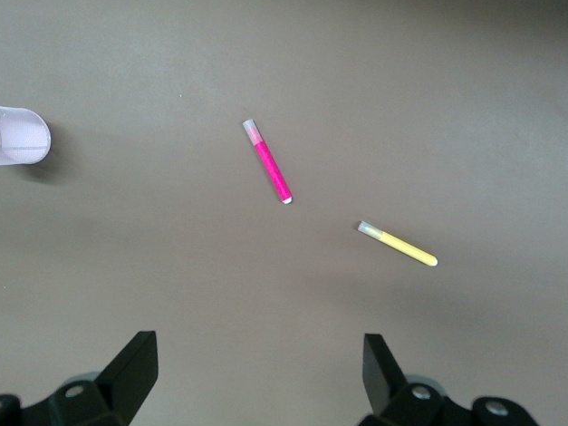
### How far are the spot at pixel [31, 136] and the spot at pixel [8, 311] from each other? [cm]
31.4

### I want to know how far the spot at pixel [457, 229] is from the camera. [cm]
52.8

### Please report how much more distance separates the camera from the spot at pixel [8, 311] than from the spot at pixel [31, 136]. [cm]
11.1

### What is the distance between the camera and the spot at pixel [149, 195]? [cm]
53.8

